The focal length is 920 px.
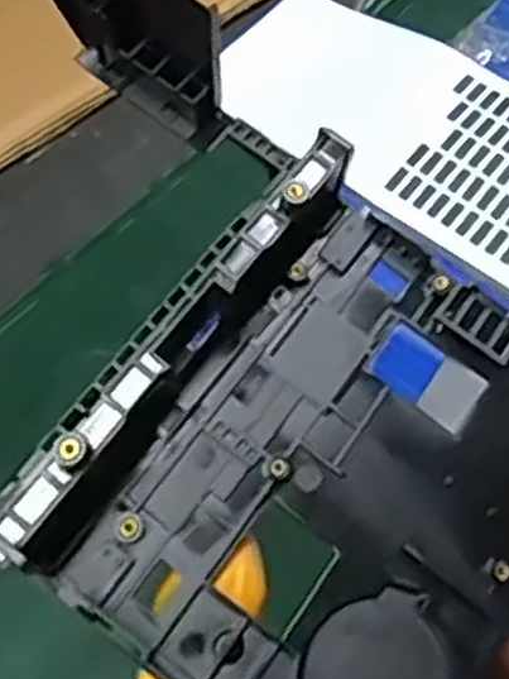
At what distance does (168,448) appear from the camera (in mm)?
148

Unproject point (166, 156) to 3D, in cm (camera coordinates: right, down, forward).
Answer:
(-2.9, -5.9, 29.6)

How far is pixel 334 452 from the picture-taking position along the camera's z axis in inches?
5.83

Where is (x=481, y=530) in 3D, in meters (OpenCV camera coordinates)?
(0.035, 0.029, 0.146)

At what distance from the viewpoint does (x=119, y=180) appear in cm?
29.5

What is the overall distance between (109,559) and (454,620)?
0.05 meters

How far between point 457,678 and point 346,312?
5.6cm

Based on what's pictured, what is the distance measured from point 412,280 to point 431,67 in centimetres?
15.5

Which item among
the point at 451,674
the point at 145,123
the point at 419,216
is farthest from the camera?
the point at 145,123

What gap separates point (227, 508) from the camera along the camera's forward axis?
0.477 feet

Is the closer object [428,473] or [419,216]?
[428,473]

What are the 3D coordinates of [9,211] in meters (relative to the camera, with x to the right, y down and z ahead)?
(-0.076, -0.040, 0.295)

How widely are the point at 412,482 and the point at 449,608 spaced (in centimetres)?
1.8

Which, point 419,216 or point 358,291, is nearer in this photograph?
point 358,291

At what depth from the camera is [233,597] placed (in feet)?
0.48

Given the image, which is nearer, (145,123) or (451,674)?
(451,674)

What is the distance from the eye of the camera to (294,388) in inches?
5.91

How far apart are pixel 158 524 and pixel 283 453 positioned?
0.02m

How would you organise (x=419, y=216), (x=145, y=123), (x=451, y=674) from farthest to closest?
(x=145, y=123), (x=419, y=216), (x=451, y=674)

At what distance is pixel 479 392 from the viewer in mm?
152

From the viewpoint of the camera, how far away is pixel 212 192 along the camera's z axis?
281 mm

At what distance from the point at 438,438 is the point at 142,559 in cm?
4.8

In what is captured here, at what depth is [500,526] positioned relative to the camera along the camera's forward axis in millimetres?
146
